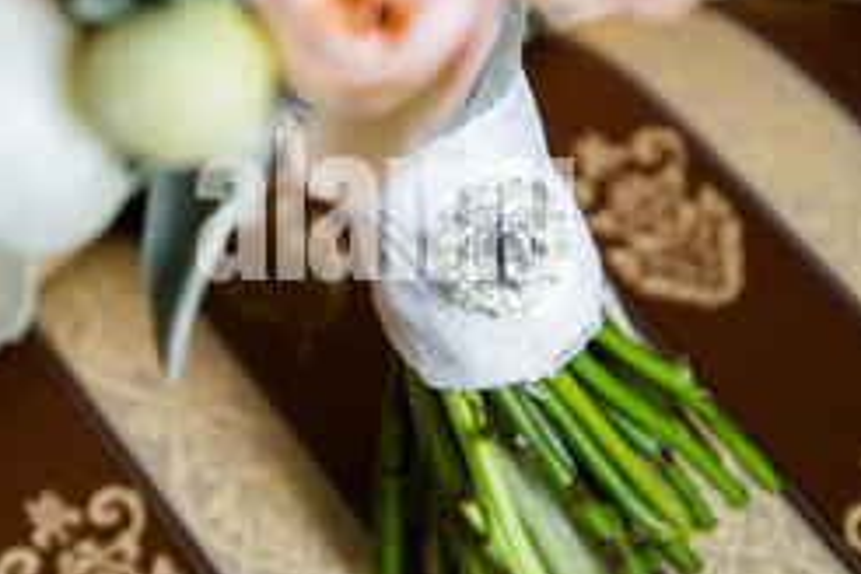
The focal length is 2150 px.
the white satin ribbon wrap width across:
2.3 inches
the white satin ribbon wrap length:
3.6 inches
